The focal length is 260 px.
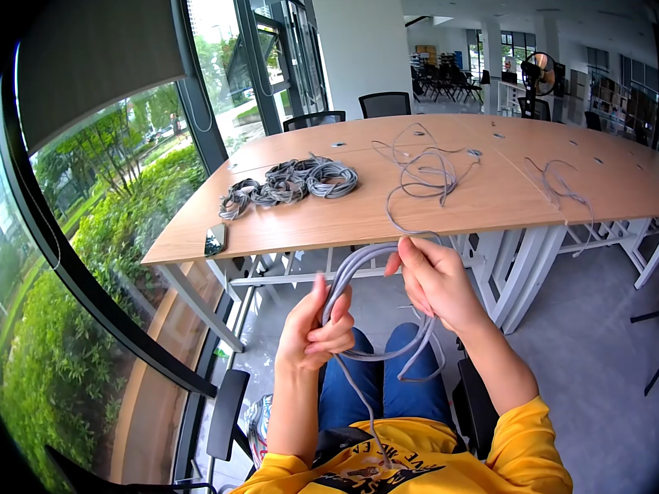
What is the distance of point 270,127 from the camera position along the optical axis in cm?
247.1

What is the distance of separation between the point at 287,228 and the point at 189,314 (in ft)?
3.570

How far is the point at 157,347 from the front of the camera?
0.835 metres

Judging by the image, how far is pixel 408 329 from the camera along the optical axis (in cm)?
63.4

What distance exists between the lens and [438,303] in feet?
0.694

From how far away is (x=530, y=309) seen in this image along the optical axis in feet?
3.190

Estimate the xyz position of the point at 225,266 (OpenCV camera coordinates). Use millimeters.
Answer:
(-520, 96, 1201)

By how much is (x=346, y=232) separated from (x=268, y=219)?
0.271m

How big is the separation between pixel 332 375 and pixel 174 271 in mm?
705

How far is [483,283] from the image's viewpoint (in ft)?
3.607

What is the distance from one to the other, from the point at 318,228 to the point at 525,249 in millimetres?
673

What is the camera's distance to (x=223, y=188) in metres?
1.276

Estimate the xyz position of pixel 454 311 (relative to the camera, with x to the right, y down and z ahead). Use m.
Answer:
(0.112, 0.058, 0.207)

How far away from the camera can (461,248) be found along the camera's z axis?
1.370 metres

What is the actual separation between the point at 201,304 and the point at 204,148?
933 millimetres

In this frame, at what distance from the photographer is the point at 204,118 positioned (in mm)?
1250

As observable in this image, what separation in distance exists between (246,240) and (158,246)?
0.399m

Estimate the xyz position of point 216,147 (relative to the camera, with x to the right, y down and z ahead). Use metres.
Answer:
(-0.707, -0.607, 1.397)
